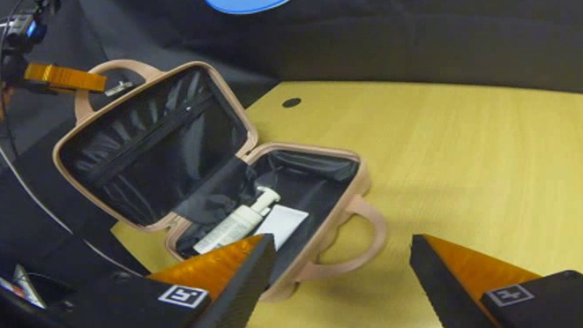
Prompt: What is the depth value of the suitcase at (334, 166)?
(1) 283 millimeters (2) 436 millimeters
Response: (2)

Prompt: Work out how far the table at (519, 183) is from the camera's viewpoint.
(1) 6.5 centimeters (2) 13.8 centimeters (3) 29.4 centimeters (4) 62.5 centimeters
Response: (3)

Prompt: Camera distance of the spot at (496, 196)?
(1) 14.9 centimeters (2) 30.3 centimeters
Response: (2)

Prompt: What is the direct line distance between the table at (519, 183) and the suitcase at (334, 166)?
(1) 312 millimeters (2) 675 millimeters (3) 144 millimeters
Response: (1)

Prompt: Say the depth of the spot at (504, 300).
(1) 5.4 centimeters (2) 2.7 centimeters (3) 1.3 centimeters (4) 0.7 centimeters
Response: (1)

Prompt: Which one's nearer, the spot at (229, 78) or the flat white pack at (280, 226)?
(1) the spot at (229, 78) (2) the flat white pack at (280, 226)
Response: (2)

